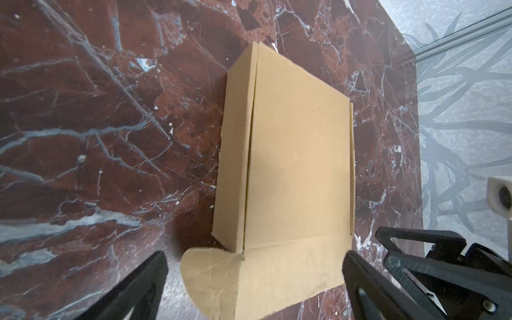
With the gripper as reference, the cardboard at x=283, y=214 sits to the right.
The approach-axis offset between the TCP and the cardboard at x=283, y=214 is 5.3 cm.
